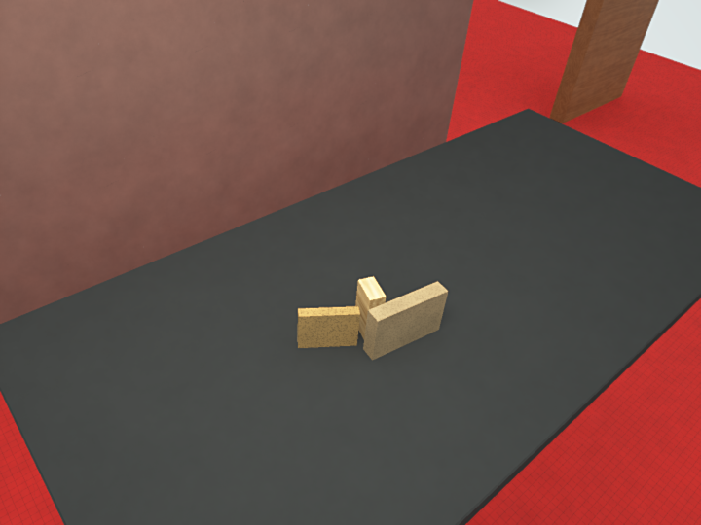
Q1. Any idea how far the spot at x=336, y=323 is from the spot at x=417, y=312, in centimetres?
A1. 10 cm

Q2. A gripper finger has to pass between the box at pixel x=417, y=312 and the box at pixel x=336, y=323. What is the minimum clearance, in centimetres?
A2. 1 cm

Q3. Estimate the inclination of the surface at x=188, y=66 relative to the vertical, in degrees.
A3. 0 degrees

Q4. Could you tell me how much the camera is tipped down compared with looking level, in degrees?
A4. 40 degrees

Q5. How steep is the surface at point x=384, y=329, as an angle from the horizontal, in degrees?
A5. 90 degrees

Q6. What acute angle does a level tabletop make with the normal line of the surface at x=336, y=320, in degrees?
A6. 1 degree

